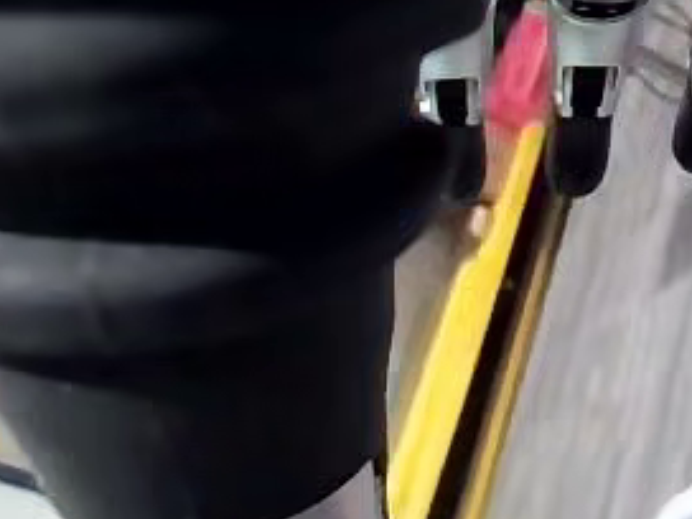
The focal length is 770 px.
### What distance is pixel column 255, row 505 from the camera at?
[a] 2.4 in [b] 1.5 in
a

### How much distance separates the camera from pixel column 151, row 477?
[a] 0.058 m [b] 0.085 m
a

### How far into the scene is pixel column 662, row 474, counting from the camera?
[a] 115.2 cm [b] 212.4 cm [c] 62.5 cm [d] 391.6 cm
a

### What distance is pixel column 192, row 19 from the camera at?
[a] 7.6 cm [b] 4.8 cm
b

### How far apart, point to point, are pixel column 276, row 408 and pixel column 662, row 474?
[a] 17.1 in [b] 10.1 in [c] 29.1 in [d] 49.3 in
d

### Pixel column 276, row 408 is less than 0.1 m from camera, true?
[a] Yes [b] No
a

